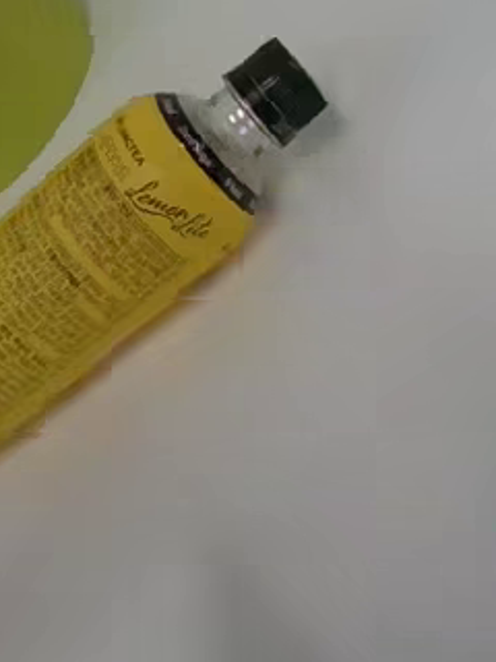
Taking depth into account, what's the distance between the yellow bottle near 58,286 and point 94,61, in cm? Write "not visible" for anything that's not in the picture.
20.0 centimetres

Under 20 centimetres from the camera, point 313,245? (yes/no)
No

